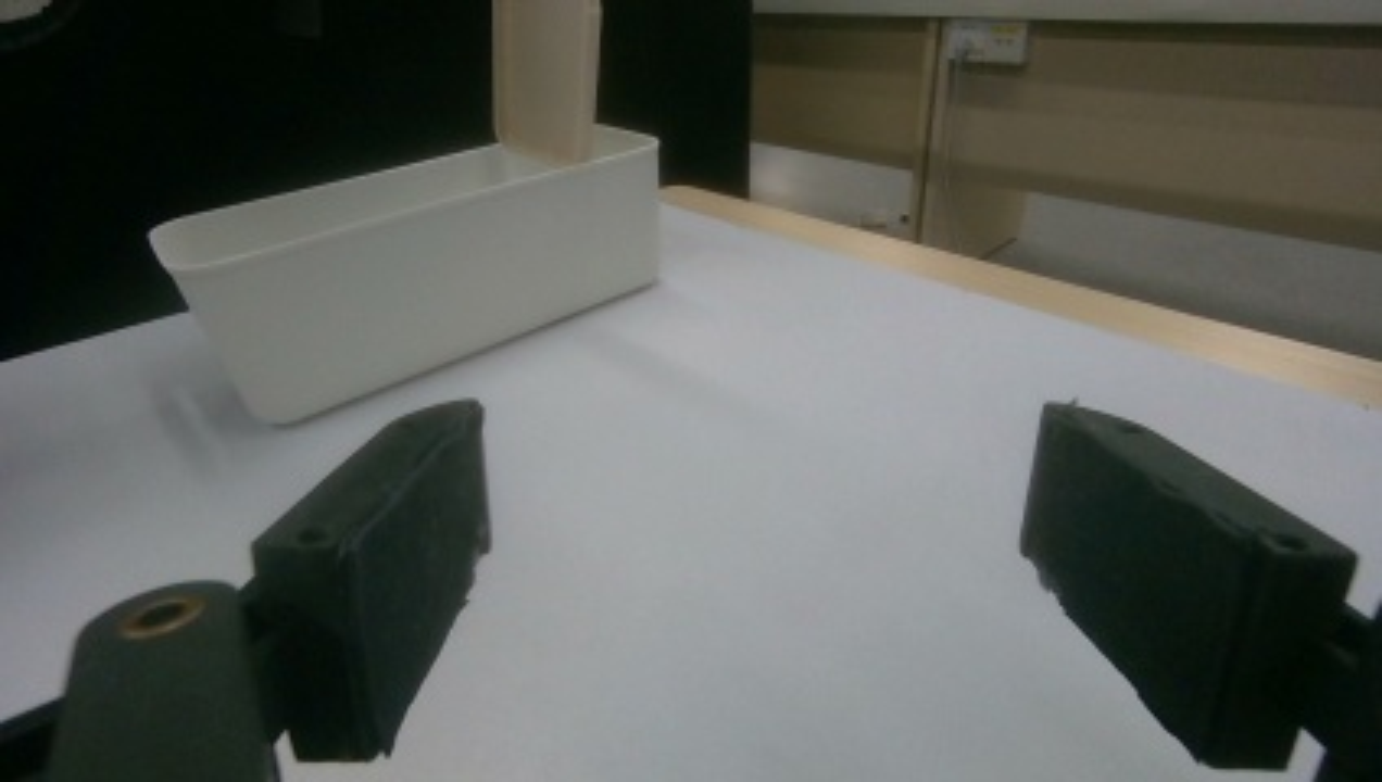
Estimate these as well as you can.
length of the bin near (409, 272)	26 cm.
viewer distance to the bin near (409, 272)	37 cm.
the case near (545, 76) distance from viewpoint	42 cm.
